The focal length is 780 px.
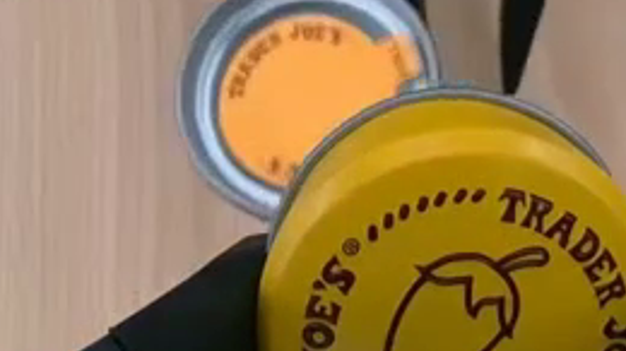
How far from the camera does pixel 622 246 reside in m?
0.084

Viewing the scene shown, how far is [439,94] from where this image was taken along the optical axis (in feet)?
0.314

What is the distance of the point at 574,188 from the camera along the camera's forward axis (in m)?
0.082

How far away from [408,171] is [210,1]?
0.189m

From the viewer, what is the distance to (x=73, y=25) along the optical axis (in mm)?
264

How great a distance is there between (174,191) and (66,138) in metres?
0.041

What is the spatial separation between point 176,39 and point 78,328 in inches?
3.73

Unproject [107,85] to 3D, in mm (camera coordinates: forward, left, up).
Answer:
(258, 66, 30)

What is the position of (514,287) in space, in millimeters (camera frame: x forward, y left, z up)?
(85, -22, -12)

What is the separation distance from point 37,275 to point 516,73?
0.158 meters

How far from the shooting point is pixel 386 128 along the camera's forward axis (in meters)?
0.088

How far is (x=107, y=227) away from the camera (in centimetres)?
25.0

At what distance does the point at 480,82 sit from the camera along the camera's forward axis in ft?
0.780

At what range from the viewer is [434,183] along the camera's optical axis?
0.082 m

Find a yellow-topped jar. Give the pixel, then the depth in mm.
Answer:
(458, 332), 87 mm
